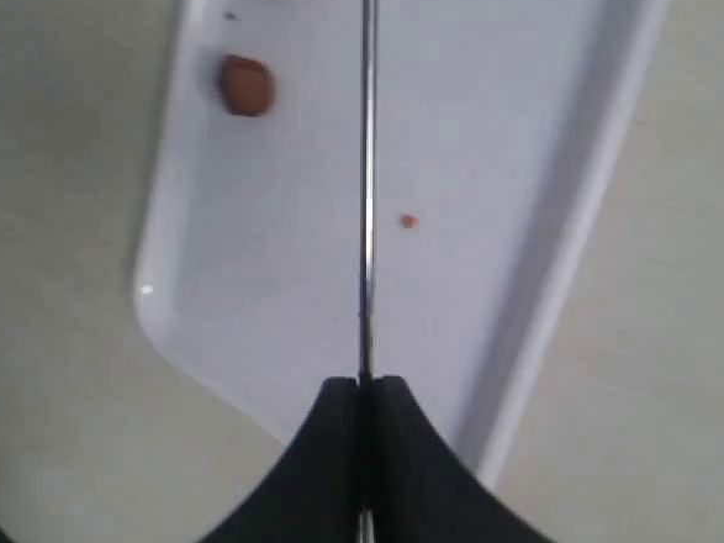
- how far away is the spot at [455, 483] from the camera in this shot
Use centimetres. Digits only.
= 8.0
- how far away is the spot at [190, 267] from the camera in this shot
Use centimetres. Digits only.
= 29.7
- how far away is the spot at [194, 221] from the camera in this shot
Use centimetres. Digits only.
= 29.2
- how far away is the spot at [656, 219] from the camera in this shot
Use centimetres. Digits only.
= 19.3
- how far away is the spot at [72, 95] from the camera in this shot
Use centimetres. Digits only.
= 33.3
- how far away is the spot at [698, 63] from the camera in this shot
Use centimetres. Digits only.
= 18.4
